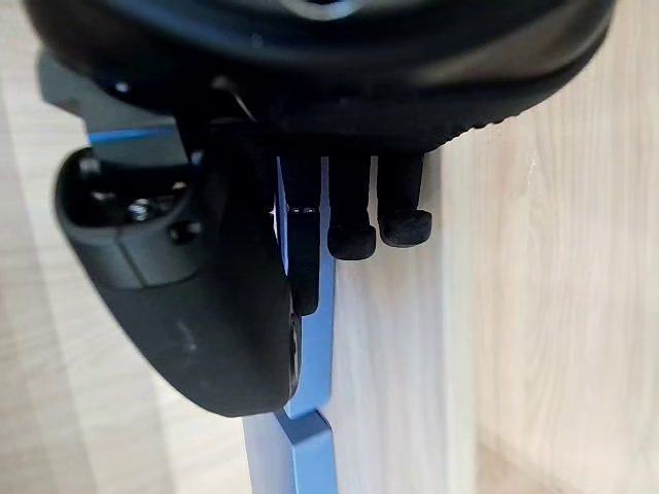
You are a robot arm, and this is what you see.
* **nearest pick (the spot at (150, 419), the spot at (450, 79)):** The spot at (450, 79)
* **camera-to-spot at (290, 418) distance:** 9.1 in
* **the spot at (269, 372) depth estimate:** 3.0 in
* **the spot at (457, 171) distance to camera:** 4.9 in
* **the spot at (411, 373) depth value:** 5.9 in
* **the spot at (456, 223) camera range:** 5.2 in
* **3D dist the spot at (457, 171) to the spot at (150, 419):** 17.7 in
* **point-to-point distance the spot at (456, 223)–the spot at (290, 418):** 7.4 in
